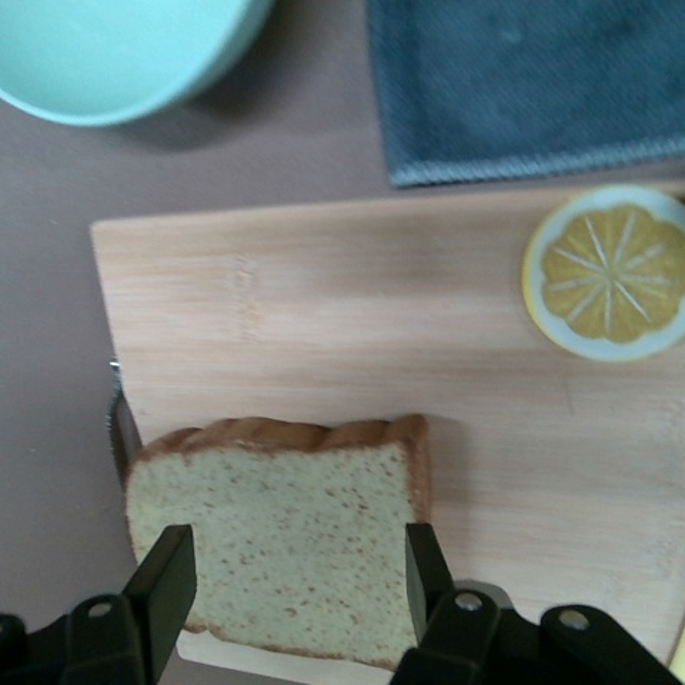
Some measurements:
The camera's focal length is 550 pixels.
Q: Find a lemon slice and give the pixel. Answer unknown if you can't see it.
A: (615, 271)
